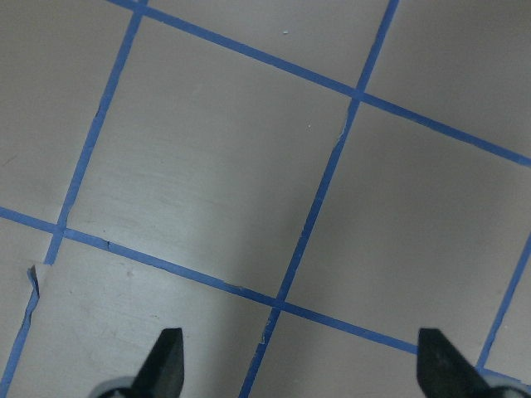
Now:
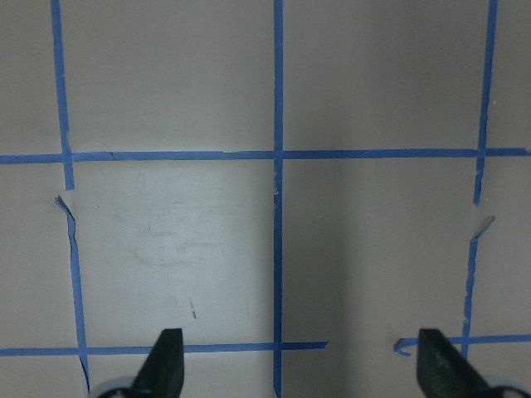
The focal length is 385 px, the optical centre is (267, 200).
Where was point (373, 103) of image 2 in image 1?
[390, 287]
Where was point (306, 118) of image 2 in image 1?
[320, 278]
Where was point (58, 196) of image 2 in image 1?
[32, 267]
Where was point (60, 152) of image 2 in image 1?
[54, 222]
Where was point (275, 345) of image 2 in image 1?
out of view
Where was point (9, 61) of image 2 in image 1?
[42, 115]
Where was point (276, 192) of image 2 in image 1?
[262, 342]
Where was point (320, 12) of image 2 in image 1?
[369, 184]
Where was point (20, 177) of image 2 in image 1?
[0, 233]
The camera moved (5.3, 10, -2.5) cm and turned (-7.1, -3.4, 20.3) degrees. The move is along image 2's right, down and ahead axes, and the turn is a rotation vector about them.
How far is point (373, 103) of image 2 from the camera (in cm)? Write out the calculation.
Match in image 1: (390, 287)
Lens distortion: small
Corrected for the turn = (390, 287) rotated by (7.1, 3.4, -20.3) degrees = (428, 188)
Parallax in y = 188 - 103 = 85 px
Pixels from centre = 188 - 200 = -12 px
Depth = (focal length * move down - pixels from centre * move ahead) / parallax = (385 * 10 - (-12) * (-2.5)) / 85 = (3850 - 30) / 85 = 3820 / 85 = 44.9 cm
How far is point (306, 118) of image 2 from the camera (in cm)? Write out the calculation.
Match in image 1: (320, 278)
Lens distortion: small
Corrected for the turn = (320, 278) rotated by (7.1, 3.4, -20.3) degrees = (358, 204)
Parallax in y = 204 - 118 = 86 px
Pixels from centre = 204 - 200 = 4 px
Depth = (focal length * move down - pixels from centre * move ahead) / parallax = (385 * 10 - 4 * (-2.5)) / 86 = (3850 - (-10)) / 86 = 3860 / 86 = 44.9 cm
